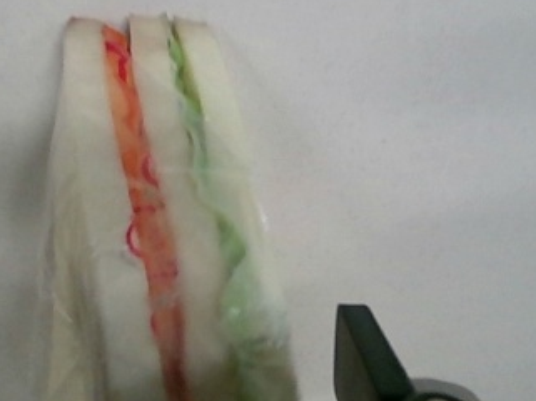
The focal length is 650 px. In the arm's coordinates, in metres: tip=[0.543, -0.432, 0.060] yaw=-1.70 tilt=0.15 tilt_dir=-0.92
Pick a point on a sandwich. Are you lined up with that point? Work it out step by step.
Sandwich: at (159, 266)
Going straight down, the gripper lands at: (150, 314)
Error right in the image ~ 0.002 m
Error up in the image ~ 0.015 m
Image right, in the arm's axes = (cos(yaw), sin(yaw)) = (cos(-1.70), sin(-1.70)) = (-0.129, -0.992)
Image up, in the arm's axes = (-sin(yaw), cos(yaw)) = (0.992, -0.129)
Move = error right * image right + error up * image up = 0.002 * (-0.129, -0.992) + 0.015 * (0.992, -0.129) = (0.015, -0.004) m
Goal = tip + move = (0.543, -0.432) + (0.015, -0.004) = (0.558, -0.436) m
Distance to move = sqrt(0.015**2 + (-0.004)**2) = 0.016 m
Lined up (within 0.02 m)? 0.016 < 0.02, so yes
